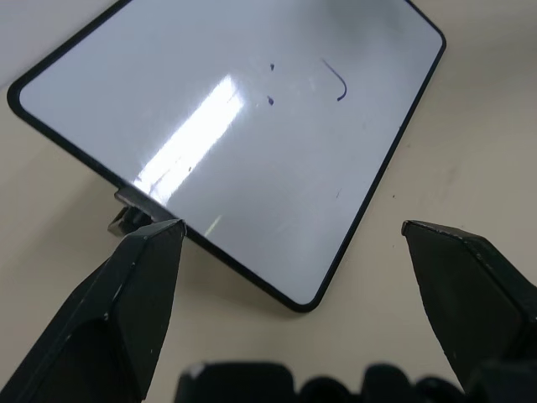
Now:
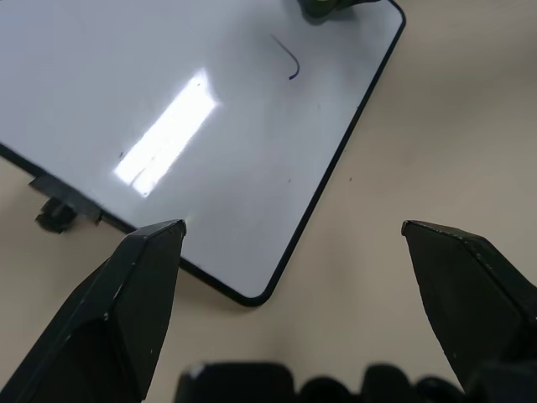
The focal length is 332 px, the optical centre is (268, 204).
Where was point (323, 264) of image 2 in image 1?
[369, 274]
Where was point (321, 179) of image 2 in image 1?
[368, 193]
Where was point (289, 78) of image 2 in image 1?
[337, 99]
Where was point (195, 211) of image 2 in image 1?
[253, 221]
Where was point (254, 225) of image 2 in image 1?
[306, 235]
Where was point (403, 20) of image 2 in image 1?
[443, 43]
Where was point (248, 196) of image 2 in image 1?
[300, 208]
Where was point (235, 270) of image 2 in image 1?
[288, 277]
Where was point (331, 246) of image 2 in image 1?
[376, 257]
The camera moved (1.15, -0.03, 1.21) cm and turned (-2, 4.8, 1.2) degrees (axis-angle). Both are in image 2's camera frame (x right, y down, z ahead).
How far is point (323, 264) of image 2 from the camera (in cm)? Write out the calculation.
Same point in image 1: (369, 274)
Lens distortion: small
With the camera's turn undone = (369, 274) rotated by (2, -4.8, -1.2) degrees = (340, 259)
Shift in x = 340 - 323 = 17 px
Pixels from centre = 340 - 268 = 72 px
Depth = (focal length * move right - pixels from centre * move ahead) / shift = (332 * 1.15 - 72 * 1.21) / 17 = (381.8 - 87.12) / 17 = 294.68 / 17 = 17.3 cm
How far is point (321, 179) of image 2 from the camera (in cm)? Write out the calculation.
Same point in image 1: (368, 193)
Lens distortion: small
With the camera's turn undone = (368, 193) rotated by (2, -4.8, -1.2) degrees = (338, 180)
Shift in x = 338 - 321 = 17 px
Pixels from centre = 338 - 268 = 70 px
Depth = (focal length * move right - pixels from centre * move ahead) / shift = (332 * 1.15 - 70 * 1.21) / 17 = (381.8 - 84.7) / 17 = 297.1 / 17 = 17.5 cm
